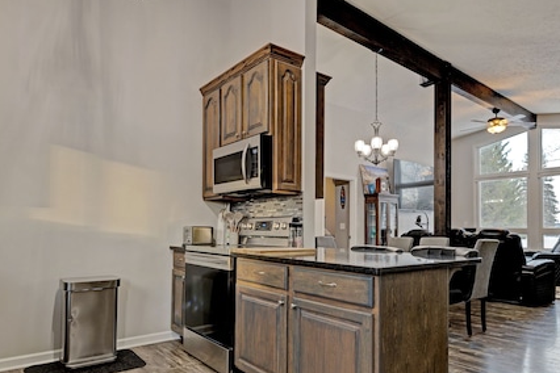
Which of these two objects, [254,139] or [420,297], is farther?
[254,139]

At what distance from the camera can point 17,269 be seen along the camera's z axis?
2995 millimetres

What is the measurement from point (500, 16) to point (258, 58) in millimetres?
2883

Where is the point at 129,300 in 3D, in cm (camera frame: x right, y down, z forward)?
(-139, 106, 350)

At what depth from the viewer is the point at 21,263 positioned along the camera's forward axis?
3.02 meters

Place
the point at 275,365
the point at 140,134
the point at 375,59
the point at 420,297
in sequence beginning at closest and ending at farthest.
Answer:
the point at 420,297, the point at 275,365, the point at 140,134, the point at 375,59

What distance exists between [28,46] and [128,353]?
8.65 feet

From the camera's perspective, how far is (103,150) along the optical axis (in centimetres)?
348

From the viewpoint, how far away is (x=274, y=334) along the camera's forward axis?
227 centimetres

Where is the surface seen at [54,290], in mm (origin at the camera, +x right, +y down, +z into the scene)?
(-1852, 864, 3121)

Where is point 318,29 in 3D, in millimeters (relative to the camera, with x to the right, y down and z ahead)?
(498, -1981, 5157)

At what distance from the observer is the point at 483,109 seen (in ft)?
26.9

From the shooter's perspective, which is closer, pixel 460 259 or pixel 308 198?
pixel 460 259

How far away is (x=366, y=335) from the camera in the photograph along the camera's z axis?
170 cm

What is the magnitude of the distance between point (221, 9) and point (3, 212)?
2941mm

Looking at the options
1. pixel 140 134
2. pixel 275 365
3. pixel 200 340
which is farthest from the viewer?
pixel 140 134

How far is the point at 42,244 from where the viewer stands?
10.2ft

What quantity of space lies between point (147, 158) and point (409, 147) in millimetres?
7091

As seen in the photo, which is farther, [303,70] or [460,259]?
[303,70]

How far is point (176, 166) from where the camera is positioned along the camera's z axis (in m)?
3.93

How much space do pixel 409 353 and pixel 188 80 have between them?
3.34 metres

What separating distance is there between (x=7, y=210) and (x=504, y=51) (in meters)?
5.85

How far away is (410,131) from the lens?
9378 mm
